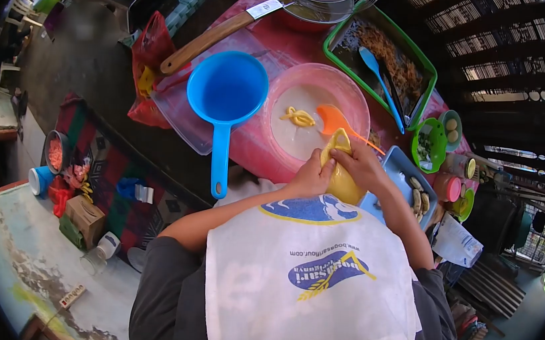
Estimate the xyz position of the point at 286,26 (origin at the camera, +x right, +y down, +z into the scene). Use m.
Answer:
(0.034, -0.373, 0.434)

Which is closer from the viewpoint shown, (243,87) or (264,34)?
(243,87)

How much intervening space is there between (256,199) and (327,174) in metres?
0.12

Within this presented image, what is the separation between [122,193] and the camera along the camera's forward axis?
44.27 inches

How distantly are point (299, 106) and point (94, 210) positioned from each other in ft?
5.38

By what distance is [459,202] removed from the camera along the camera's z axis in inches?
21.27

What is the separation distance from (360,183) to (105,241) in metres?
1.71

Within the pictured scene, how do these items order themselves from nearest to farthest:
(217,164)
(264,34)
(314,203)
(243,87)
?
(314,203) → (217,164) → (243,87) → (264,34)

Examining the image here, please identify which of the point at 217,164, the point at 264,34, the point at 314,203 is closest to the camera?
the point at 314,203

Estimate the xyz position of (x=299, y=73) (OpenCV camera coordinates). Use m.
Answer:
(0.057, -0.205, 0.399)

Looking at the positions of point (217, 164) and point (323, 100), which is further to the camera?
point (323, 100)

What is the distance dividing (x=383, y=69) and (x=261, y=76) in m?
0.37

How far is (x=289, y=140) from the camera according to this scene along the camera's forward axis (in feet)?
1.55

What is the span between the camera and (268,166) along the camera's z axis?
1.535 feet

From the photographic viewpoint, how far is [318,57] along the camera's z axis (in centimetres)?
47.6

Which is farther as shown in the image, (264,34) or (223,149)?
(264,34)

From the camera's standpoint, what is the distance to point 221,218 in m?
0.26

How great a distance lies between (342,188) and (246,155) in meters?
0.23

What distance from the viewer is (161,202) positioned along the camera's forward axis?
3.921 ft

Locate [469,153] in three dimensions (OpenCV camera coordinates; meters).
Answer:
(0.827, -0.058, 0.557)

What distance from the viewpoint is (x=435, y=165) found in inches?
18.69

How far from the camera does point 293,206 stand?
0.24 meters

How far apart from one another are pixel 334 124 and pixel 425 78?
15.66 inches
